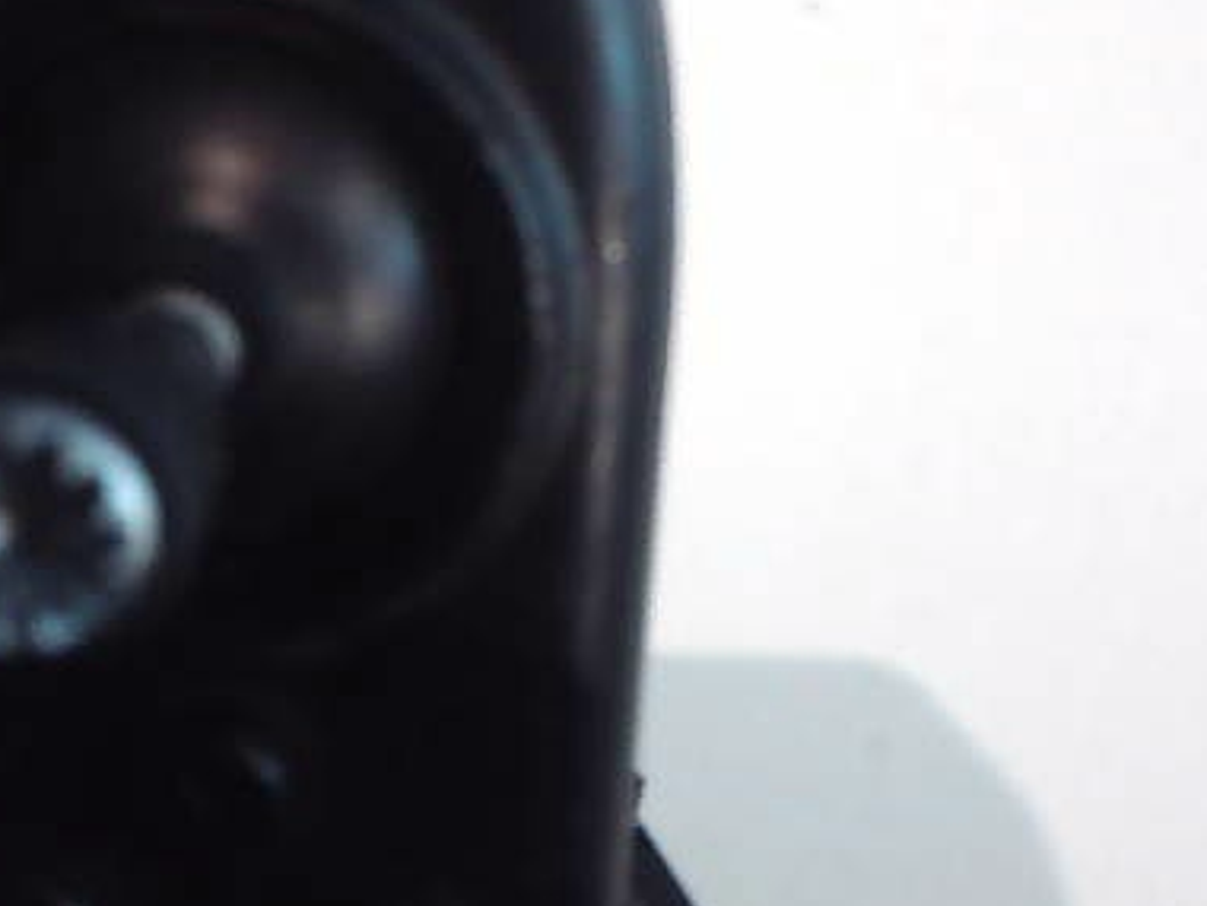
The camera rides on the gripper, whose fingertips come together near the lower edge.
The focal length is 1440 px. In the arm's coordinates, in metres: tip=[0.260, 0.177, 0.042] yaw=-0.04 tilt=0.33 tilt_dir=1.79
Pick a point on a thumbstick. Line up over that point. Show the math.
Thumbstick: at (49, 503)
Going straight down, the gripper lands at: (338, 740)
Error right in the image ≈ -0.002 m
Error up in the image ≈ 0.040 m
Image right, in the arm's axes = (cos(yaw), sin(yaw)) = (cos(-0.04), sin(-0.04)) = (0.999, -0.040)
Image up, in the arm's axes = (-sin(yaw), cos(yaw)) = (0.040, 0.999)
Move = error right × image right + error up × image up = -0.002 × (0.999, -0.040) + 0.040 × (0.040, 0.999) = (0.000, 0.040) m
New position = tip + move = (0.260, 0.177) + (0.000, 0.040) = (0.260, 0.217) m
Length of the move = √(0.000² + 0.040²) = 0.040 m
Already lined up (within 0.02 m)? 0.040 ≥ 0.02, so no
